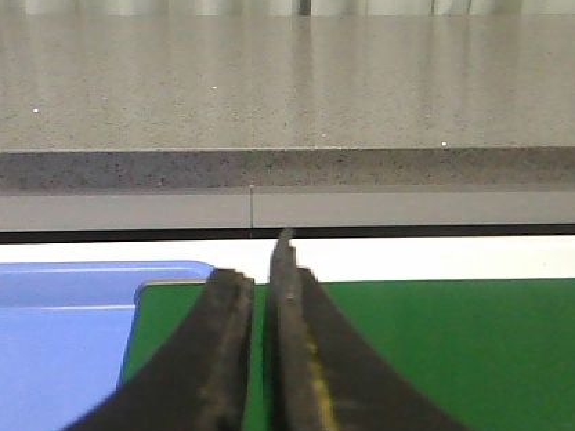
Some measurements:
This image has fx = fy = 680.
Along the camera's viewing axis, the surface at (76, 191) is 24.3in out.
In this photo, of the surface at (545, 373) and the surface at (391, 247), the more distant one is the surface at (391, 247).
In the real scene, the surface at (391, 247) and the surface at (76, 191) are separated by 11.6in, point to point.
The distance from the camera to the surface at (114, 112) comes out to 27.2in.
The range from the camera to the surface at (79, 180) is 24.1in.
